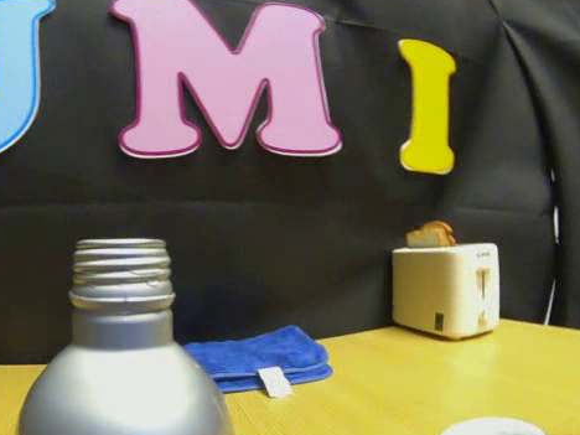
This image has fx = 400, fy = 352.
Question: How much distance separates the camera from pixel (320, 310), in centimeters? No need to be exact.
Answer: 63 centimeters.

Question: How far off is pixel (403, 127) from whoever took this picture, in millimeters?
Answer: It's about 682 millimeters away.

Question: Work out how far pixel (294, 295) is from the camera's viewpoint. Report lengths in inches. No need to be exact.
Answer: 24 inches.

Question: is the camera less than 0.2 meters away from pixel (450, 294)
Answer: no

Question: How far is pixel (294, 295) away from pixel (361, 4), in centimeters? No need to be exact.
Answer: I'd say 60 centimeters.

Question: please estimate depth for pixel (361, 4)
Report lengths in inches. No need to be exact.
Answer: About 25 inches from the camera.

